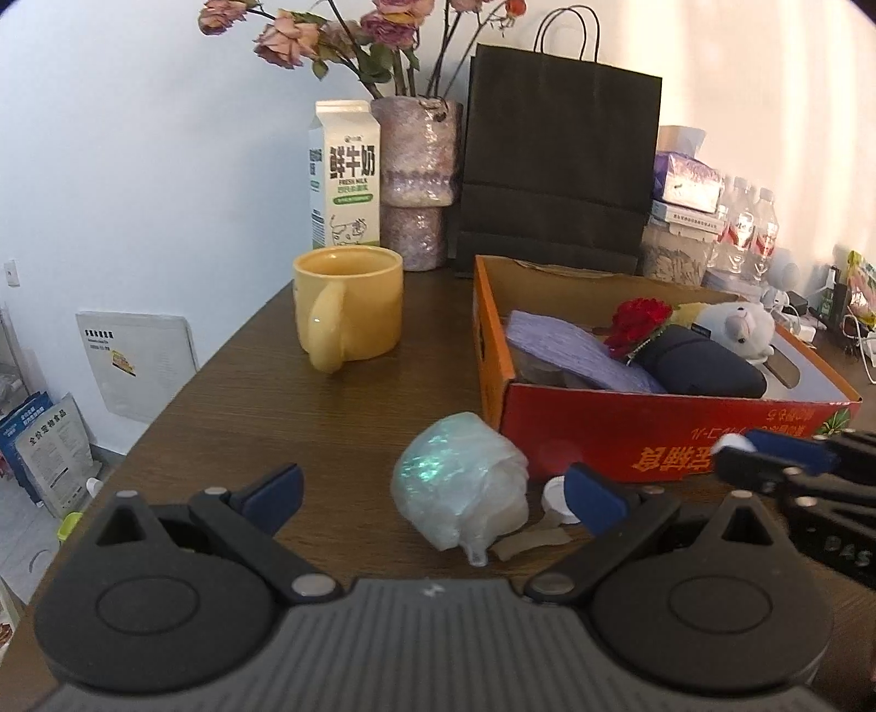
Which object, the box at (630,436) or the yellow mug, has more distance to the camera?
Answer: yellow mug
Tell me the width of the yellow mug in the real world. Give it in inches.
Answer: 3.6
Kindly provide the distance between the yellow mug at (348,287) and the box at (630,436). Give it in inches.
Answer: 8.9
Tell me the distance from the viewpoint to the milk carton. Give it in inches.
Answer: 16.4
